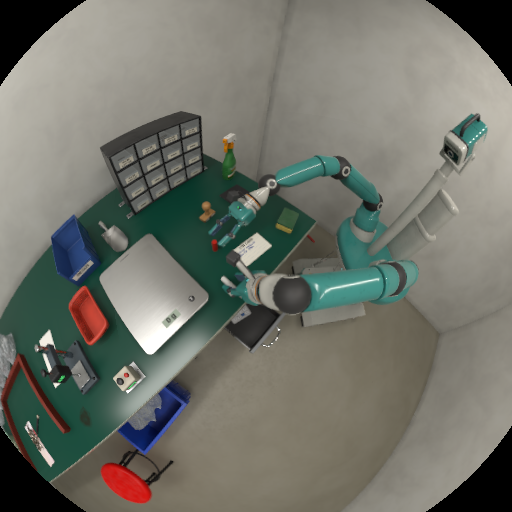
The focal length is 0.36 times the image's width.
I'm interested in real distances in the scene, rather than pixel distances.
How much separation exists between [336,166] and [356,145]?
2.602 feet

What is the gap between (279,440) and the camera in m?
0.813

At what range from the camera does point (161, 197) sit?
0.722m

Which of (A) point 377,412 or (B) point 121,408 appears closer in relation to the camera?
(B) point 121,408

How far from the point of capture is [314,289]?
306 millimetres

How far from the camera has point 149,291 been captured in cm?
49.1

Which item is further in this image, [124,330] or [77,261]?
[77,261]

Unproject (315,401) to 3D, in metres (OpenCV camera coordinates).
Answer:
(0.423, 1.034, 0.983)

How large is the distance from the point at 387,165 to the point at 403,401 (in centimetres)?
203.0

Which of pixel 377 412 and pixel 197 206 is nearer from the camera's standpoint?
pixel 197 206

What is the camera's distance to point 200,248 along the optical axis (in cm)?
62.1

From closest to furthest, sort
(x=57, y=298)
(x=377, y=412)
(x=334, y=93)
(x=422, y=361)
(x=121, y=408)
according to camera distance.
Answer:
1. (x=121, y=408)
2. (x=57, y=298)
3. (x=334, y=93)
4. (x=377, y=412)
5. (x=422, y=361)

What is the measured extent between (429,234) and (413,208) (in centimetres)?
23.8

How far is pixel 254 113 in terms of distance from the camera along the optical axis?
1.168 meters

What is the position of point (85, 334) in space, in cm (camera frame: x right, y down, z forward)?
(-54.1, 24.9, 37.1)

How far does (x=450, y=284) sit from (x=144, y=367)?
2156mm

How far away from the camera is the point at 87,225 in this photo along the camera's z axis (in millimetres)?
604

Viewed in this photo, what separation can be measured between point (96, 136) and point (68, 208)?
0.372 m

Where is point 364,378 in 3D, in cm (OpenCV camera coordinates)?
(86.9, 98.1, 107.6)

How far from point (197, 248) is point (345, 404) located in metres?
1.490

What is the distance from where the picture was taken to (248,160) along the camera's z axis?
5.181 ft

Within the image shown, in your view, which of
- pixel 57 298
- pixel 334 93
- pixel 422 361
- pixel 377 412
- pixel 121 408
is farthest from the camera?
pixel 422 361

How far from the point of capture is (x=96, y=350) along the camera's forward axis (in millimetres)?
385
